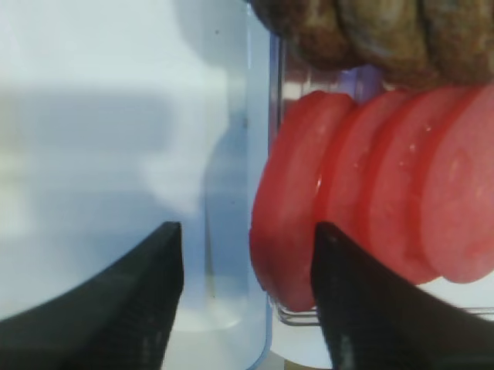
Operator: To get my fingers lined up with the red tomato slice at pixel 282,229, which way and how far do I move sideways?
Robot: right 10 millimeters
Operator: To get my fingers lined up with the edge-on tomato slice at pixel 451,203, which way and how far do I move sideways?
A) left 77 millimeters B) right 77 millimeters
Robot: B
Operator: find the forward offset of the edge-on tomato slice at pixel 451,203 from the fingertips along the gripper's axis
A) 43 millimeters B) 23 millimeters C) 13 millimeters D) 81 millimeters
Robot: B
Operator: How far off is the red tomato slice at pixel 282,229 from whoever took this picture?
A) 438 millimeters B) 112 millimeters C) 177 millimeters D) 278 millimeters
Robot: B
